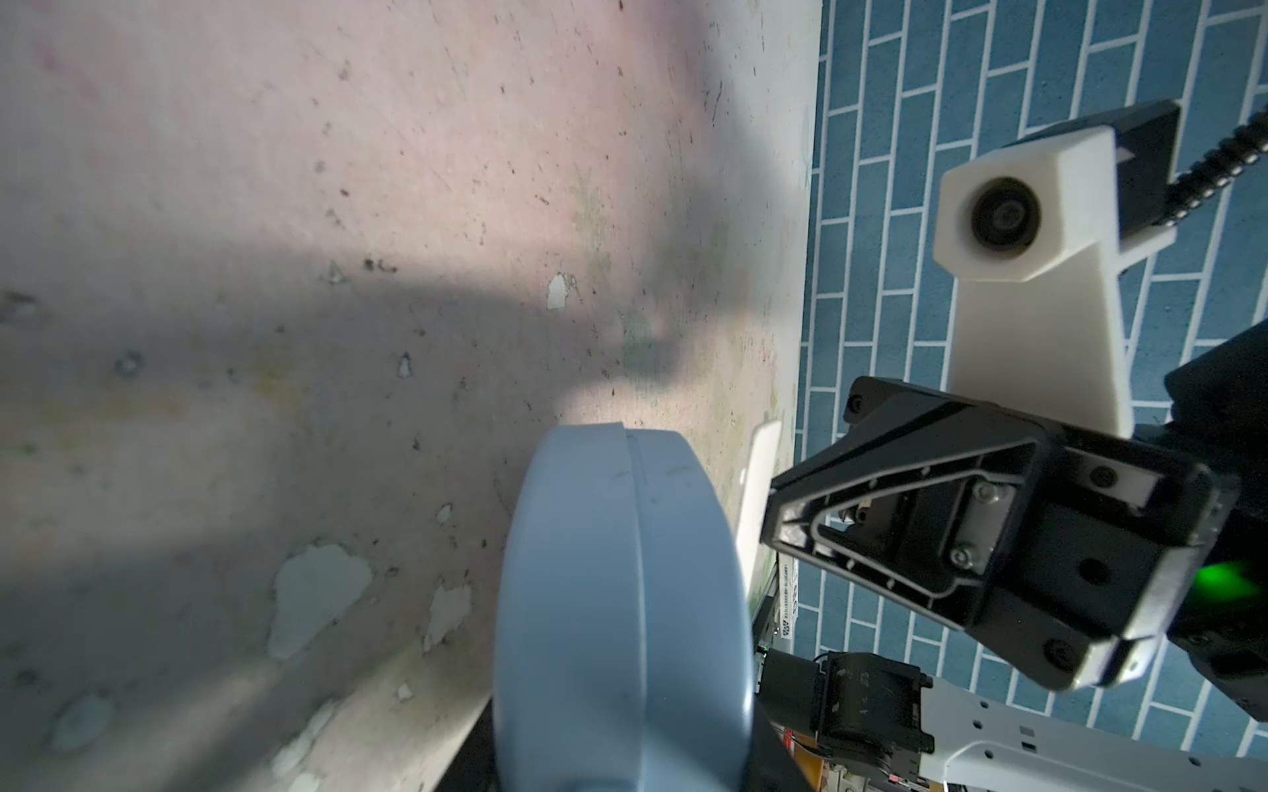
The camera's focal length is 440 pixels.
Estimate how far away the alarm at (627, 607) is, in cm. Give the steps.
True span ≈ 4.1 cm
Endpoints: (498, 607), (745, 607)
Apparent span = 745 - 498 = 247 px
Depth = focal length * true span / apparent span = 440 * 4.1 / 247 = 7.3 cm
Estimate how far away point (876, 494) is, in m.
0.138
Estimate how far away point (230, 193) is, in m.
0.069
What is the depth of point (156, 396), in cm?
6.4
